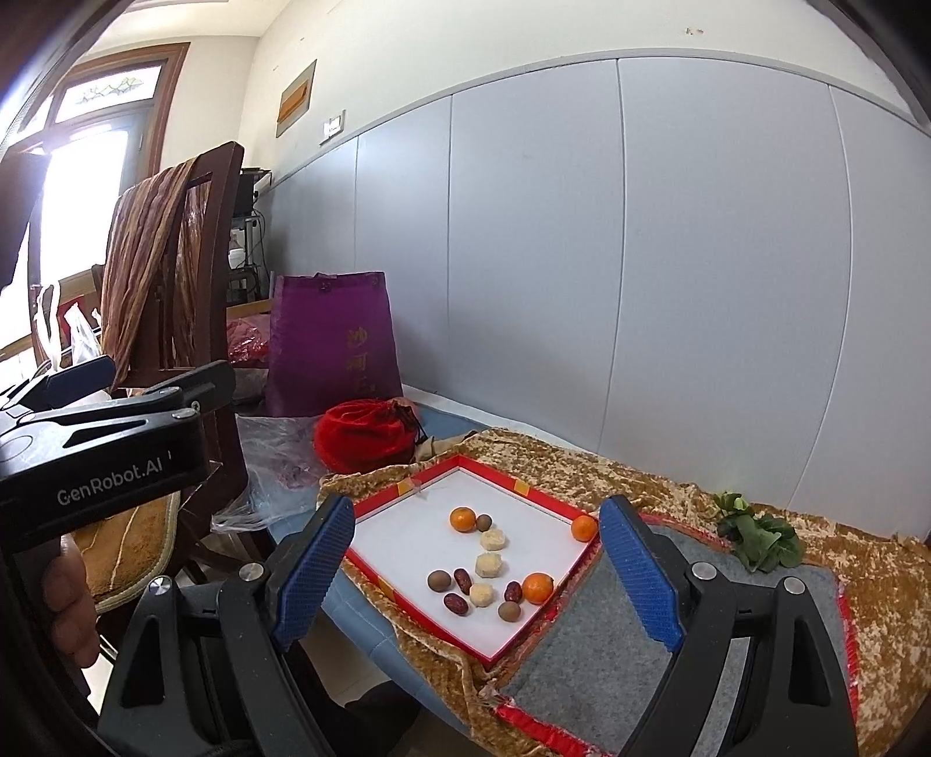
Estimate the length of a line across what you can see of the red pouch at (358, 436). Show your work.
Actual size ≈ 18.8 cm
Edge pixels: (313, 447), (420, 422)
Size in the image = √((420 - 313)² + (447 - 422)²) = 110 px
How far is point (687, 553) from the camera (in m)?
0.383
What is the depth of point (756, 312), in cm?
39.7
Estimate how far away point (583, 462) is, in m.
0.611
